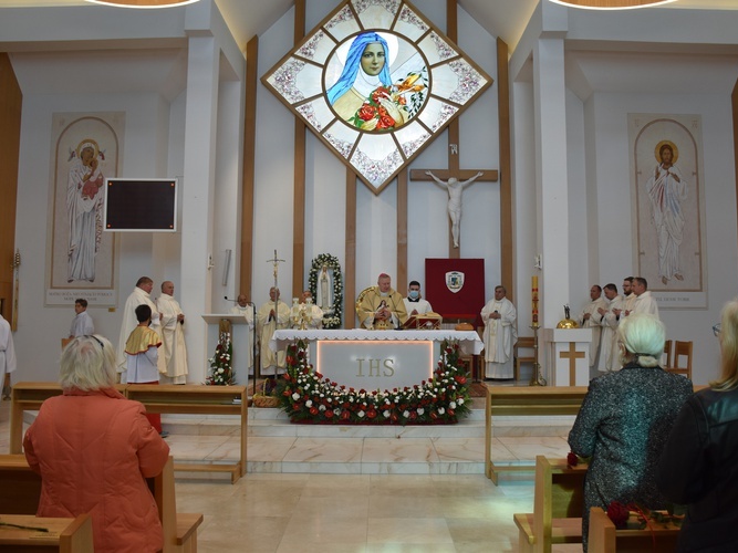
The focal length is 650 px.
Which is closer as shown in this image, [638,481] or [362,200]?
[638,481]

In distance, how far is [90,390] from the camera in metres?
2.48

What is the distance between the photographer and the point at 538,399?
5.43 meters

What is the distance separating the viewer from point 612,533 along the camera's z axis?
2105 mm

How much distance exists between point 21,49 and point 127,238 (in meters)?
3.30

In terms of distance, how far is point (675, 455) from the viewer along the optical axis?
1761mm

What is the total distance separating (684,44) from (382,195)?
5.43m

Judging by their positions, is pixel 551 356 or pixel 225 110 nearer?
pixel 551 356

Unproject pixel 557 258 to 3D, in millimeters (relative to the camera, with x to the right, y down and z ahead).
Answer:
(2742, -266, 9488)

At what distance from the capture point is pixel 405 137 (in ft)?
39.3

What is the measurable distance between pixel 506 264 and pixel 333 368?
5167 millimetres

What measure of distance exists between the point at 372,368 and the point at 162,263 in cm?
537

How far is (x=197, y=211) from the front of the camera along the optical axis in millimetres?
9793

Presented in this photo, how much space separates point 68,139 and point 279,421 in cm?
694

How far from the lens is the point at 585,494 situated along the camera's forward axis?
2.72 metres

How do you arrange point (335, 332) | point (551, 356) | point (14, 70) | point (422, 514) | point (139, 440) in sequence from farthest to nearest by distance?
point (14, 70) > point (551, 356) > point (335, 332) > point (422, 514) > point (139, 440)

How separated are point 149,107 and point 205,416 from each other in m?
6.05

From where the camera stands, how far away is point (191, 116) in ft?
32.6

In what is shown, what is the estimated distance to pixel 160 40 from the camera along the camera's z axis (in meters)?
10.0

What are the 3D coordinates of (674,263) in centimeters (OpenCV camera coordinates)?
(514, -21, 1093)

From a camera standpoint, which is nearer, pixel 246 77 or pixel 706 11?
pixel 706 11

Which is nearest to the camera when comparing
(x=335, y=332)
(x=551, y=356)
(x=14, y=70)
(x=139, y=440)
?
(x=139, y=440)

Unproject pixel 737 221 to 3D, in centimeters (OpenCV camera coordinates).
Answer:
(619, -92, 1088)
